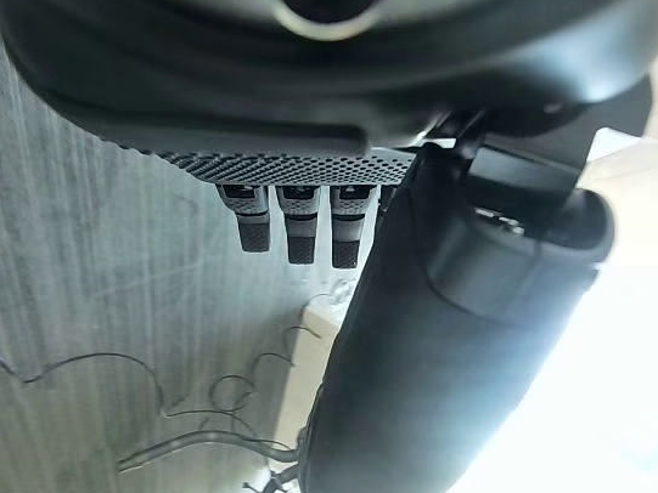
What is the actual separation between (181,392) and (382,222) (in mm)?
1383

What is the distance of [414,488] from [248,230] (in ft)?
0.456

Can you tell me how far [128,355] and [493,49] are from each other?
1.107m

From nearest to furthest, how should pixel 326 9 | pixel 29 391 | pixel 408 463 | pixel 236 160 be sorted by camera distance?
1. pixel 326 9
2. pixel 408 463
3. pixel 236 160
4. pixel 29 391

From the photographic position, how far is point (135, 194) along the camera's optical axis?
30.81 inches

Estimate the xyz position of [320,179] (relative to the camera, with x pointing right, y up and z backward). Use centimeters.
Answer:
(-0.3, 2.2, -12.0)

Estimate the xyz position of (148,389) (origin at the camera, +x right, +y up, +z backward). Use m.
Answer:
(-0.532, -0.425, -1.090)

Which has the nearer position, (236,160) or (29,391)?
(236,160)

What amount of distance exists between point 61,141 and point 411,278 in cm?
75.5

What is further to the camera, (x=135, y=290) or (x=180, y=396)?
(x=180, y=396)

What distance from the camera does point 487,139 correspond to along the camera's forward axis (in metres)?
0.051

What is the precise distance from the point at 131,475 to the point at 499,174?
5.009 feet

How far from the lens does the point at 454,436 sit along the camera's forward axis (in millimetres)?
62

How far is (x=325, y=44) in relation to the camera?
4.7 cm

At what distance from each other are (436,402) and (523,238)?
30 mm

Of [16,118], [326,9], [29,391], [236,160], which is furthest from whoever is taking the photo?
[29,391]

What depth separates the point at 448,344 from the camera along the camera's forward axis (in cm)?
5.5

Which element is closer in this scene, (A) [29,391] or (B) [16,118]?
(B) [16,118]

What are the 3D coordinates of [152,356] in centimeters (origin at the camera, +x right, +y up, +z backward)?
(-49.7, -31.3, -104.0)

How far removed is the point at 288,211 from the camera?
0.567ft

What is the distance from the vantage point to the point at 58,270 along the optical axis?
714 millimetres

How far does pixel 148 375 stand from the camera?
1065 mm

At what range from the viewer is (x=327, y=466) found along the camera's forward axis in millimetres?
76
